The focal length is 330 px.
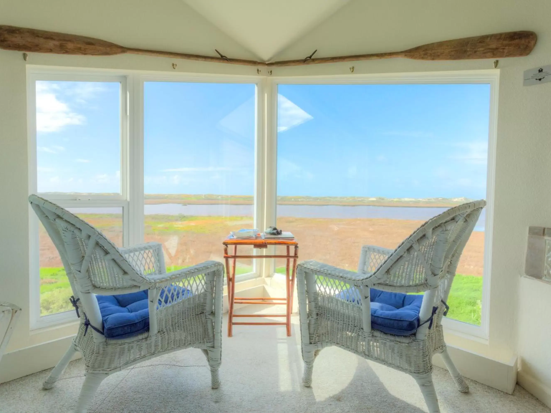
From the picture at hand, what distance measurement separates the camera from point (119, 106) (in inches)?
94.9

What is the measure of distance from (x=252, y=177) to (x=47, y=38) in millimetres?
1768

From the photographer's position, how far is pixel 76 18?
204 centimetres

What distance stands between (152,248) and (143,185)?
72cm

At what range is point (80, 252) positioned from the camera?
1303 mm

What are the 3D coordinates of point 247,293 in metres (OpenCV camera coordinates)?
(-0.25, 0.79, 2.98)

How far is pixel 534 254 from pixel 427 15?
5.31 ft

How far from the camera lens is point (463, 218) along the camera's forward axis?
1.44 m

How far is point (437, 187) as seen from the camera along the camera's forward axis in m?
2.49

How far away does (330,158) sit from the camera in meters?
2.90

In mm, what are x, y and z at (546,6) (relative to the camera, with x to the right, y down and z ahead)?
(1438, -1065, 1817)

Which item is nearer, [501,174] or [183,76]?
[501,174]

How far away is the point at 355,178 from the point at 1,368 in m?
2.67

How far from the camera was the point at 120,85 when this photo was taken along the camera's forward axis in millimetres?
2396

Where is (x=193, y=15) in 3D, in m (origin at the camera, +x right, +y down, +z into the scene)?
(-0.62, -1.42, 2.43)

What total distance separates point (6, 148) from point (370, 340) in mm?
2245

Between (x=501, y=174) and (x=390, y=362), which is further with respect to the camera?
(x=501, y=174)

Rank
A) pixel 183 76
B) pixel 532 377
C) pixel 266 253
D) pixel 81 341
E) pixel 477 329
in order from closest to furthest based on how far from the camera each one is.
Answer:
pixel 81 341
pixel 532 377
pixel 477 329
pixel 183 76
pixel 266 253

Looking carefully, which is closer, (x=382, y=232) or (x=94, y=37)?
(x=94, y=37)

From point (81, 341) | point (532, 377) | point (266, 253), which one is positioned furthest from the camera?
point (266, 253)

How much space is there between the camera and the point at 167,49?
236 cm

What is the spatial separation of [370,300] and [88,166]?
207cm

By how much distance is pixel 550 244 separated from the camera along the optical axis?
69.3 inches
